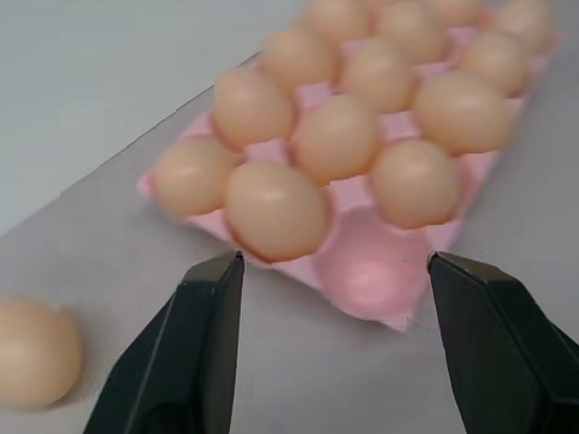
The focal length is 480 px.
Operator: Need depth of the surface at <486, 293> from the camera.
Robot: Roughly 7.6 centimeters from the viewpoint.
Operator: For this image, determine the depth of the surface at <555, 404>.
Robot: 6.0 centimeters, roughly.
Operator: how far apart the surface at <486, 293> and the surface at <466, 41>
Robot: Approximately 22.2 centimeters.
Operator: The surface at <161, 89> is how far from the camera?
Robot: It's 29.3 centimeters away.
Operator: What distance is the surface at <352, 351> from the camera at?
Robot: Looks like 18.6 centimeters.
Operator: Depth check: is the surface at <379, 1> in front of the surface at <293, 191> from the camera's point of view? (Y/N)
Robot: N
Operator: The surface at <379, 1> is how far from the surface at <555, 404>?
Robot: Looks like 26.8 centimeters.
